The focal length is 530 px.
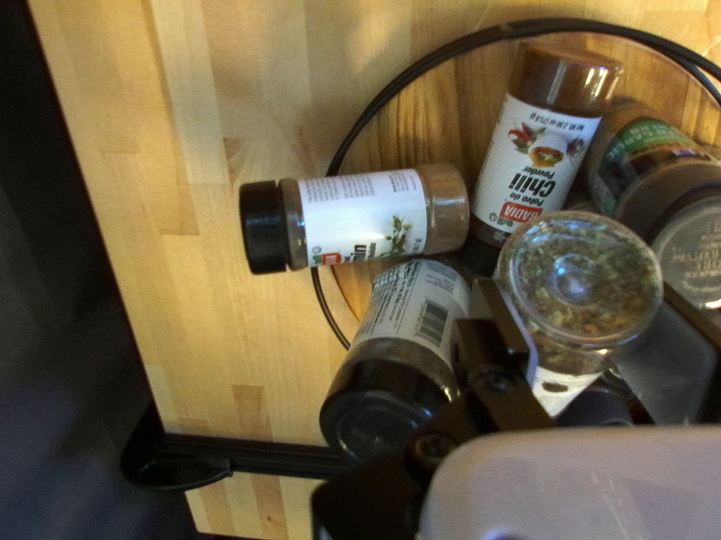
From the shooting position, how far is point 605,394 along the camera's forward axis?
0.726ft

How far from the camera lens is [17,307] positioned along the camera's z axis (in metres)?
0.48

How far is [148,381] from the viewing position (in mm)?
449

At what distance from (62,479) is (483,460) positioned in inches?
23.63

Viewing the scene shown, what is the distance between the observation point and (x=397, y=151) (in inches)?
11.83

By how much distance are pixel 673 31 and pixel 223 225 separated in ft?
0.91

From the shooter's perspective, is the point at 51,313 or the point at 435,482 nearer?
the point at 435,482

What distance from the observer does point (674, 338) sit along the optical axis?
0.13 m

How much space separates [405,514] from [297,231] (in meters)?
0.17

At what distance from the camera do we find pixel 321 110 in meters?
0.30

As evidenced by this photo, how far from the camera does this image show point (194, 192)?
1.125 feet

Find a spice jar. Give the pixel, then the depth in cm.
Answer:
(581,285), 14.8 cm

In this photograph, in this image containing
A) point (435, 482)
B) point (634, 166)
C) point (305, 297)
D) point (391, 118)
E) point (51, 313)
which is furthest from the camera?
point (51, 313)

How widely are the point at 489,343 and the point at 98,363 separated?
574mm

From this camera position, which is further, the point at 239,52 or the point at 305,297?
the point at 305,297

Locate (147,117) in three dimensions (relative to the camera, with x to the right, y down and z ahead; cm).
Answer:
(-12.9, -9.3, 32.1)

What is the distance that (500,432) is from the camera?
3.92 inches

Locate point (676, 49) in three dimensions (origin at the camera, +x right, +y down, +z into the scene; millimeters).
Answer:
(144, -101, 244)
